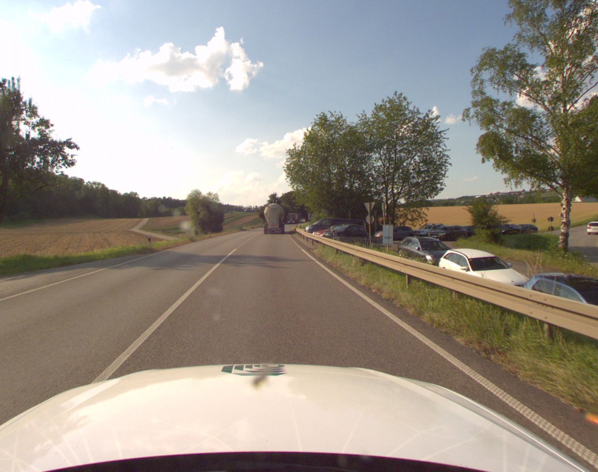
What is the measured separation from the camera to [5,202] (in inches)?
715

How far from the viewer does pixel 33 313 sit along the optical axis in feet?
20.2

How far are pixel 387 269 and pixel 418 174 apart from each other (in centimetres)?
3197

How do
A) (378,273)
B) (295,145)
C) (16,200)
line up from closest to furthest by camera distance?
(378,273), (16,200), (295,145)

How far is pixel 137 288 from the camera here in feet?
28.8

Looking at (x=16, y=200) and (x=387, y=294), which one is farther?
(x=16, y=200)

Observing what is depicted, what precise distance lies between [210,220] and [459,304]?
67.0 metres

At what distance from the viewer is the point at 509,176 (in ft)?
75.0

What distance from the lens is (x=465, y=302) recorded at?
6.26m

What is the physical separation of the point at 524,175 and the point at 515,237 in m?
19.4

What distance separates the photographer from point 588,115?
19.9 metres

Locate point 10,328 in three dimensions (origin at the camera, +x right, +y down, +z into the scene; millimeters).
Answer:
(-4270, 1366, 5232)

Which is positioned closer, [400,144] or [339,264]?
[339,264]

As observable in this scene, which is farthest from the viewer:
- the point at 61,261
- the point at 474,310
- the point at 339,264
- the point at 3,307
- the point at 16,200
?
the point at 16,200

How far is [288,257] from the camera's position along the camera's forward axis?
16.5 metres

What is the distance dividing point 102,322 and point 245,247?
1791 cm

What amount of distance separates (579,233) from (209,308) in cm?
6483

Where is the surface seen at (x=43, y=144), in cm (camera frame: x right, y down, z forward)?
(-1351, -477, 1851)

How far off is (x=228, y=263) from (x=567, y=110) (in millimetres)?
20366

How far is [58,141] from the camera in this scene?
19289 mm

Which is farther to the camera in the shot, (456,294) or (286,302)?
(286,302)

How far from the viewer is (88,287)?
8.83 meters

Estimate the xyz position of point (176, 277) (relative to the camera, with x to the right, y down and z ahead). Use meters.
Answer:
(-3.47, 1.15, 10.52)
